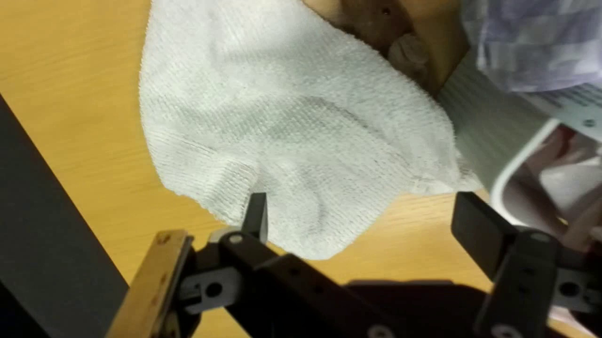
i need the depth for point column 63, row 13 0.313 m
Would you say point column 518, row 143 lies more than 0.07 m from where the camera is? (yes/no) yes
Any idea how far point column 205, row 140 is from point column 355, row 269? 0.239 m
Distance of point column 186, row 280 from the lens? 0.100 m
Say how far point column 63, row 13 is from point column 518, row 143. 0.377 m
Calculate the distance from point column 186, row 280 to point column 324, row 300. 0.044 m
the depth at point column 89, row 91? 0.346 m
